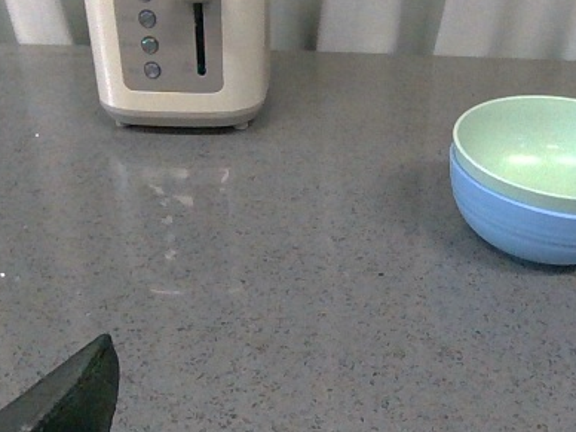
Comparing the green bowl near x=563, y=153 and the blue bowl near x=554, y=229, the smaller distance from the camera belongs to the blue bowl.
Comparing pixel x=79, y=428 with pixel x=235, y=333, the nearer to the camera is pixel x=79, y=428.
The z-distance from the camera to pixel x=241, y=220 is 41 cm.
From the blue bowl near x=554, y=229 to the green bowl near x=563, y=153 it is 12 cm.
How much farther pixel x=564, y=336 is than pixel x=82, y=413 from the camera: 23 cm.
In the real scene, pixel x=24, y=233 and pixel x=564, y=336 are separated by 34 cm, point to point.
Pixel x=533, y=419 and pixel x=79, y=428 sit about 24 cm from each other.
